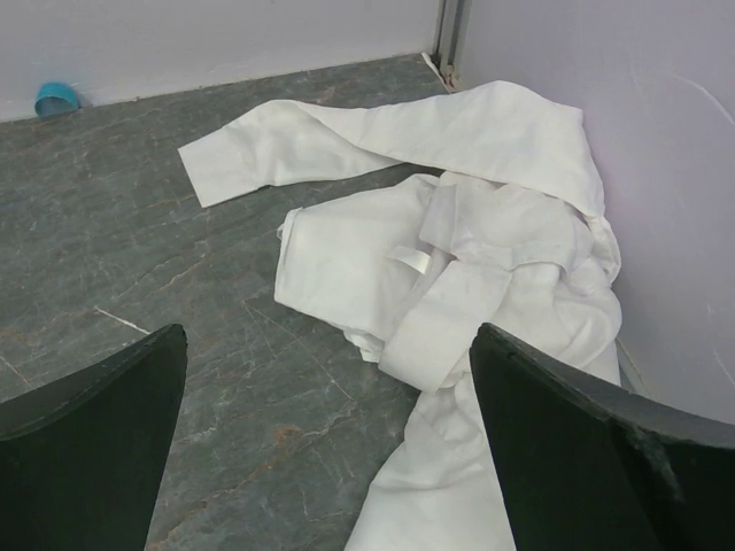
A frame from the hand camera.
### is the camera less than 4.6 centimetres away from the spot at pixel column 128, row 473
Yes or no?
no

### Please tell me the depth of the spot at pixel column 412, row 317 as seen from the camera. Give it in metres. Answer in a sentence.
The estimated depth of the spot at pixel column 412, row 317 from the camera is 0.334 metres.

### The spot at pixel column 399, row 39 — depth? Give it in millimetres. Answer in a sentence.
The spot at pixel column 399, row 39 is at a depth of 638 millimetres.

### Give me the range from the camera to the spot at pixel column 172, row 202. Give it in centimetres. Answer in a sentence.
The spot at pixel column 172, row 202 sits 48.2 centimetres from the camera.

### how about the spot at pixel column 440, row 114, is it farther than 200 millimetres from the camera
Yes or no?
yes

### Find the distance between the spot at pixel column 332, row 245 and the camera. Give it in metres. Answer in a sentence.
The spot at pixel column 332, row 245 appears at a camera distance of 0.392 metres.

